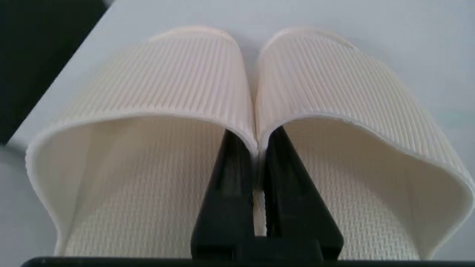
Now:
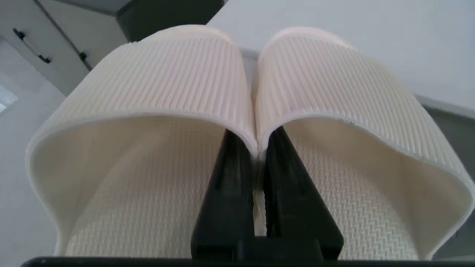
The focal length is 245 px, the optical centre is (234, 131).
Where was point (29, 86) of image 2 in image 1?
out of view
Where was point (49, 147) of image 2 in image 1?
moved
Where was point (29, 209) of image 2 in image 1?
out of view
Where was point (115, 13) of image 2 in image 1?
out of view
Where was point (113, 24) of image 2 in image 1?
out of view
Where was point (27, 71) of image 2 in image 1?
out of view
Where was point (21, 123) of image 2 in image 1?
out of view
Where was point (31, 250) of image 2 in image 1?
out of view
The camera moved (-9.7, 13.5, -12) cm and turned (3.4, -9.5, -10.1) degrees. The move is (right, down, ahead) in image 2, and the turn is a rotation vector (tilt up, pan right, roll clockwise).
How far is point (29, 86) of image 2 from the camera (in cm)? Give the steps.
Same point in image 1: out of view, so can't triangulate
Depth ≈ 164.8 cm
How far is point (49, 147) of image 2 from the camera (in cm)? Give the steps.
Same point in image 1: it moved, so can't triangulate
Depth ≈ 10.9 cm
